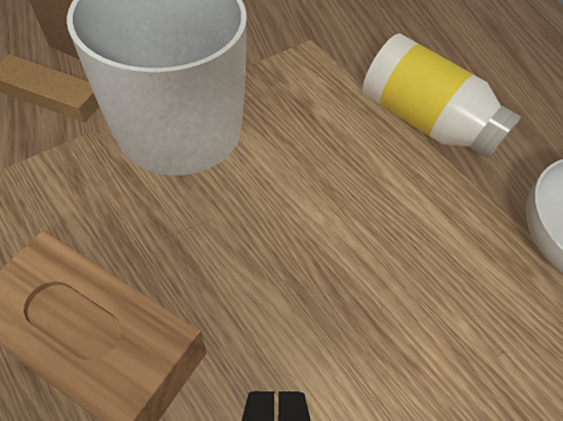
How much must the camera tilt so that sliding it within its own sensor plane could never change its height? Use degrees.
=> 35
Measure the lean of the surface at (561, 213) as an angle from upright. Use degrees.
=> 90
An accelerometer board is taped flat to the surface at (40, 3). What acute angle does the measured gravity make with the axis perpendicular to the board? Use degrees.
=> 90
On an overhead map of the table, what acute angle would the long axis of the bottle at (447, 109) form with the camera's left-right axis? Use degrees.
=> 42
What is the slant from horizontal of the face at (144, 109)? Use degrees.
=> 89
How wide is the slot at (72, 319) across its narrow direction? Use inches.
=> 0.8
